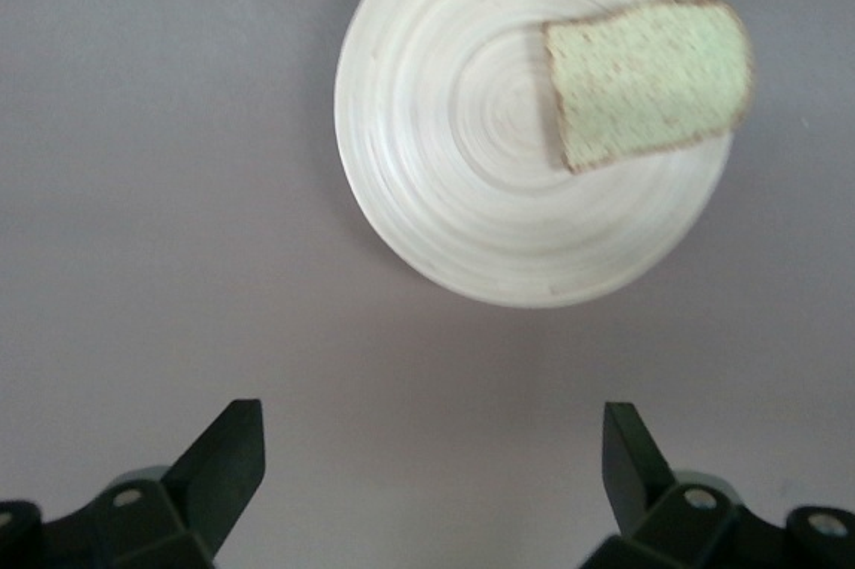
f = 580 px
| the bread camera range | 42.9 centimeters |
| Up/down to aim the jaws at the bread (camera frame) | up |
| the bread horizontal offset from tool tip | right: 14.5 centimeters |
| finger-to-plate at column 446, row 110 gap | 32.0 centimeters |
